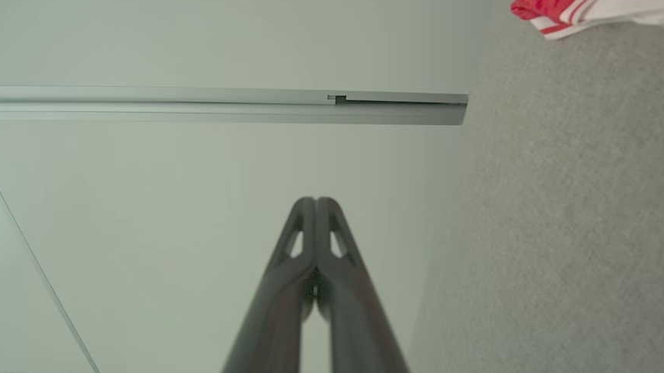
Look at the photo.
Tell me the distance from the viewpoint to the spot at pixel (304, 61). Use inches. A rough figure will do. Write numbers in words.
Twenty-seven inches.
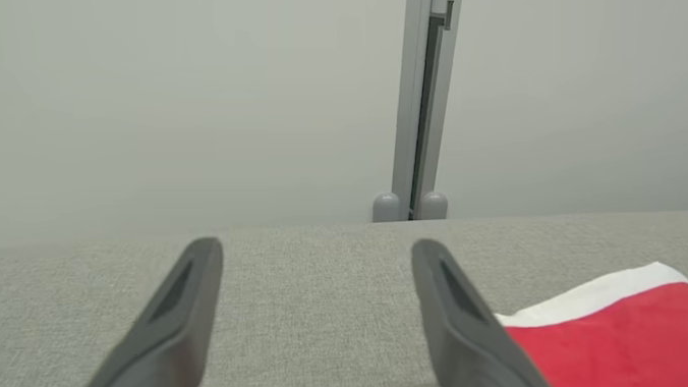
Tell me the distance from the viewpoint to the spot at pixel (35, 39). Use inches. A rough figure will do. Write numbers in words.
Twenty-four inches.
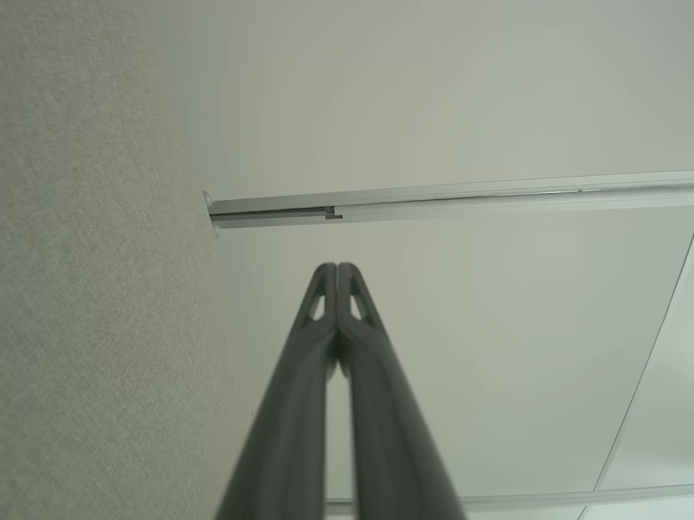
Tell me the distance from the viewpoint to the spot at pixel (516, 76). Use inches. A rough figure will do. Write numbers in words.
Twenty-four inches.
